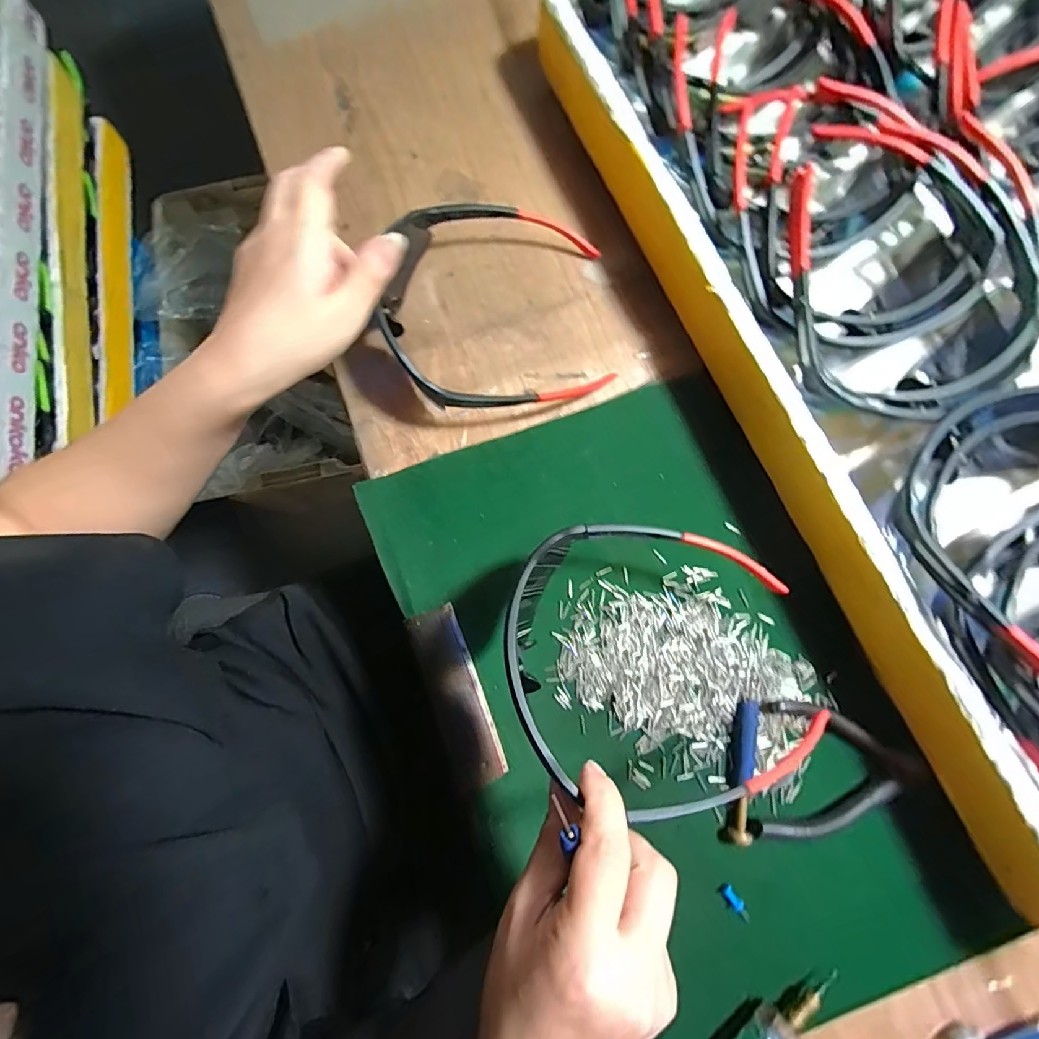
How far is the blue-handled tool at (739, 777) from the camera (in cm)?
31.3
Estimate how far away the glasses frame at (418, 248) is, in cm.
35.6
